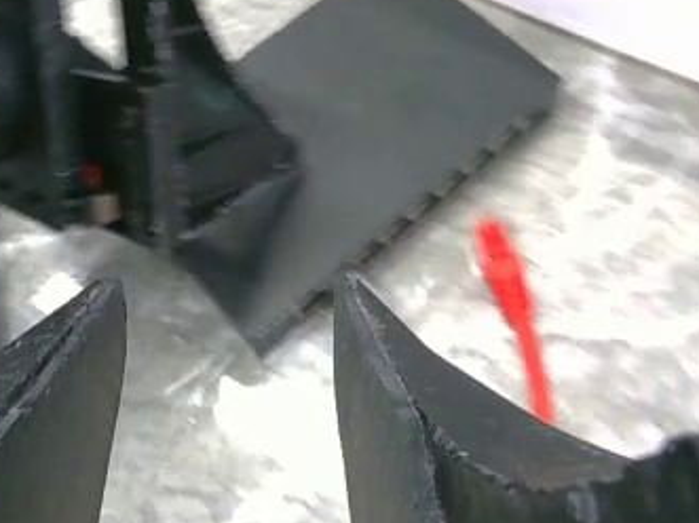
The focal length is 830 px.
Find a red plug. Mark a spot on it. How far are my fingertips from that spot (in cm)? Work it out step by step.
Where the fingertips would meet: pixel (225, 303), depth ≈ 14.9 cm
Red plug: pixel (499, 258), depth ≈ 30.6 cm
Ahead = object depth - fingertip depth = 30.6 - 14.9 = 15.7 cm
Right of the fingertips ≈ 9.5 cm
Down from the fingertips ≈ 0.3 cm
Distance = √(ahead² + right² + down²) = √(15.7² + 9.5² + 0.3²) = 18.4 cm
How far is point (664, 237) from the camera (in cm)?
31.2
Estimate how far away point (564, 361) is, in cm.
29.7
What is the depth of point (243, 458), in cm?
29.9
